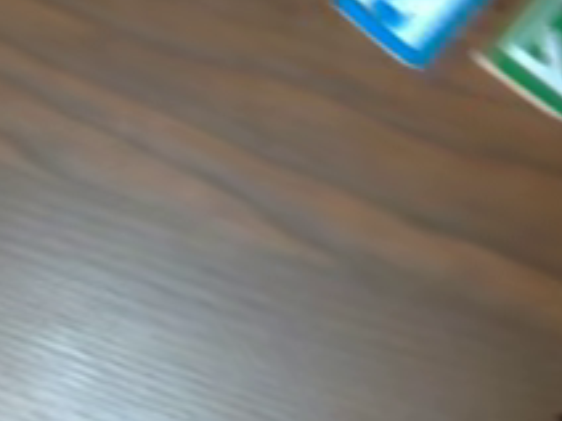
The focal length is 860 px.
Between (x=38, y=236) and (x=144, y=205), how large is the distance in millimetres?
41

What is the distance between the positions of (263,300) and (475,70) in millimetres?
97

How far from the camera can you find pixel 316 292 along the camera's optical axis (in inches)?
11.32

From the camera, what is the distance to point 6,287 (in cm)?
29.8

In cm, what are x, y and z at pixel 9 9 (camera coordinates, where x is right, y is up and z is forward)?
(-9.1, 6.8, 28.0)

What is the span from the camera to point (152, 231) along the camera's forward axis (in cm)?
28.9

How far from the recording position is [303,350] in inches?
11.46

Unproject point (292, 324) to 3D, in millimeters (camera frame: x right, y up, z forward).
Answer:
(3, -38, 290)

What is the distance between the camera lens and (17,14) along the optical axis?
28.0 centimetres

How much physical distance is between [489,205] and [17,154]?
6.06 inches

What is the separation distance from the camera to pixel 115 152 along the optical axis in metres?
0.285

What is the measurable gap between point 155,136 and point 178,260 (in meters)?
0.043

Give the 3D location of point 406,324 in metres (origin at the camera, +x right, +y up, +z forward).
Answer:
(0.039, -0.037, 0.286)

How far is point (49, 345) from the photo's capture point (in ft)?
0.984

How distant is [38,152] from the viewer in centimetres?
28.8

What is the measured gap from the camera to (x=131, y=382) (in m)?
0.299

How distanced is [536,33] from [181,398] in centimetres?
16.1

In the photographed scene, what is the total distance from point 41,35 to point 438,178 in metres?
0.136
